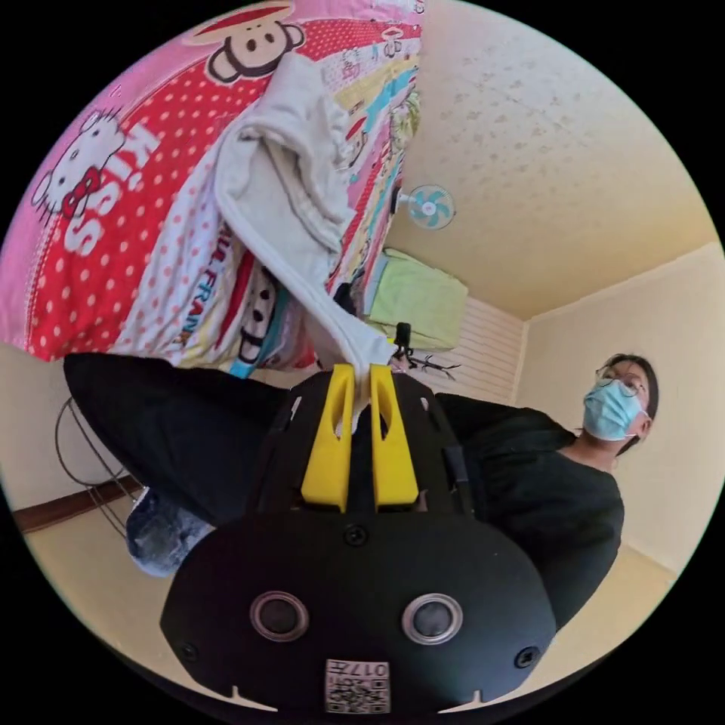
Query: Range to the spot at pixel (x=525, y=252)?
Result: 1.50 metres
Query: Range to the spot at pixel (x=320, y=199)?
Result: 0.36 metres
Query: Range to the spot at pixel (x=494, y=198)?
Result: 1.13 metres
